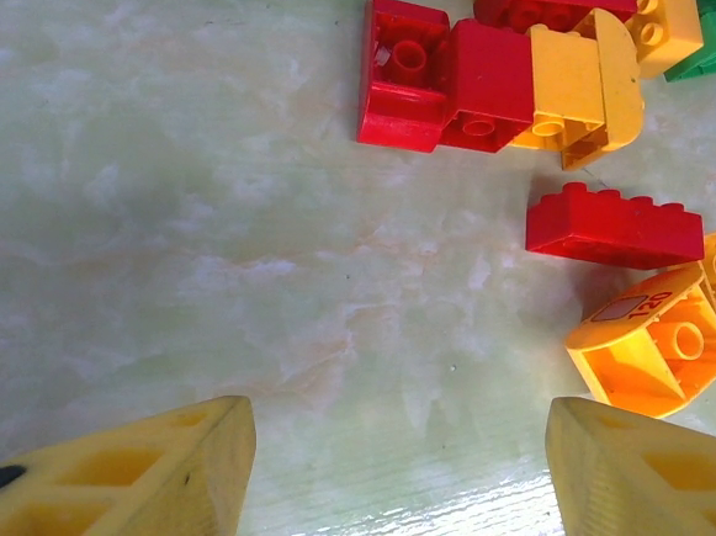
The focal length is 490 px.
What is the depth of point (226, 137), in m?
0.182
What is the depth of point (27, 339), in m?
0.152
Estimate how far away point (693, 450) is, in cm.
7.0
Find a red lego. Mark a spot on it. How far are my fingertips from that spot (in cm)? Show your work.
Where the fingertips would meet: pixel (399, 391), depth ≈ 9.5 cm
Red lego: pixel (582, 224), depth ≈ 18.1 cm
Ahead = object depth - fingertip depth = 18.1 - 9.5 = 8.6 cm
Right of the fingertips ≈ 6.9 cm
Down from the fingertips ≈ -3.5 cm
Total distance = sqrt(ahead^2 + right^2 + down^2) = sqrt(8.6^2 + 6.9^2 + (-3.5)^2) = 11.6 cm
